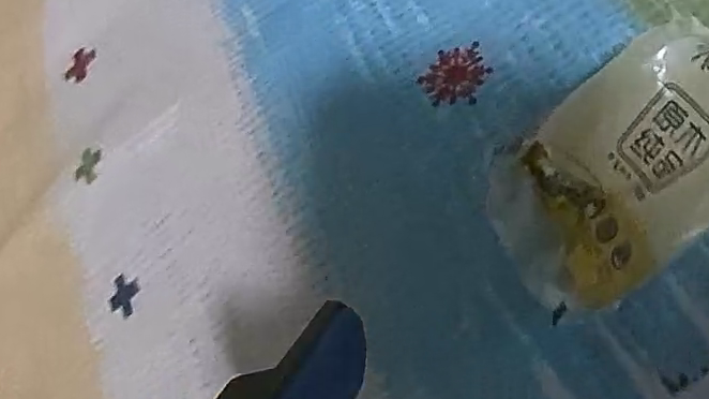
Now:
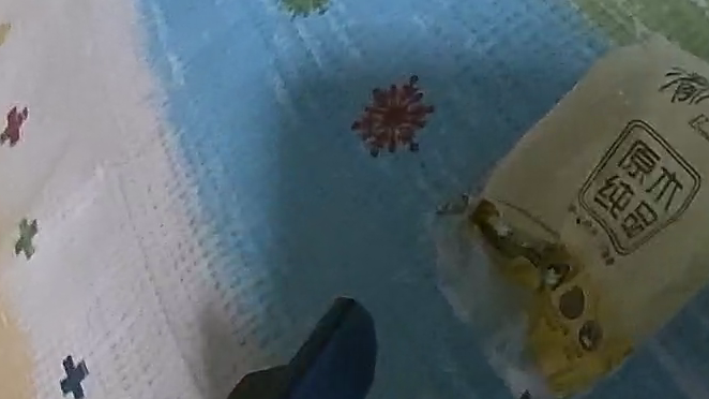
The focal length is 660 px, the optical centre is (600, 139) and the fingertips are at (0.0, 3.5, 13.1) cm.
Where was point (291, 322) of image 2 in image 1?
[349, 246]
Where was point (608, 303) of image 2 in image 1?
[638, 230]
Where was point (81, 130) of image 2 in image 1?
[152, 71]
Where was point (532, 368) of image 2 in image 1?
[567, 285]
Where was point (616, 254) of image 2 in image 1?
[647, 192]
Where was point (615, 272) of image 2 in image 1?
[644, 206]
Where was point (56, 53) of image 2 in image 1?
[129, 1]
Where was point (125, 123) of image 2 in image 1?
[197, 67]
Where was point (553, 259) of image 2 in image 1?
[591, 196]
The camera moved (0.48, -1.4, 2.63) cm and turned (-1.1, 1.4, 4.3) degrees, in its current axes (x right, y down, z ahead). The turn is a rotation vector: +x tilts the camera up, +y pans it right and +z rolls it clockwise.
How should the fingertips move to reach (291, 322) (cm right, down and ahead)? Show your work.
Match in image 1: (349, 246)
Lens distortion: too large to triangulate
Depth by eye: about 15.3 cm
Right of the camera: about -8.0 cm
Down from the camera: about 4.7 cm
From the fingertips = (right, down, depth) - fingertips = (-8.0, 4.7, 15.3) - (0.0, 3.5, 13.1) = (-8.0, 1.2, 2.2) cm
If I closed now, would that point be between the fingertips? no
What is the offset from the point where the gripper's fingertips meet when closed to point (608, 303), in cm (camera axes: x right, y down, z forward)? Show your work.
Match in image 1: (638, 230)
Lens distortion: small
Without the rotation = (638, 230) rotated by (1.1, -1.4, -4.3) degrees = (628, 215)
Disparity in y = 215 - 303 = -88 px
Pixels from centre = 215 - 139 = 76 px
Depth = (focal length * move down - pixels from centre * move ahead) / disparity = (660 * (-1.4) - 76 * 2.63) / (-88) = (-924 - 199.88) / (-88) = -1123.88 / (-88) = 12.8 cm
Right of the camera = (x - centre x) * depth / focal length = (608 - 600) * 12.8 / 660 = 0.2 cm
Down from the camera = (y - centre y) * depth / focal length = (303 - 139) * 12.8 / 660 = 3.2 cm
From the fingertips = (right, down, depth) - fingertips = (0.2, 3.2, 12.8) - (0.0, 3.5, 13.1) = (0.2, -0.3, -0.3) cm
If I closed now, would that point be between the fingertips? yes
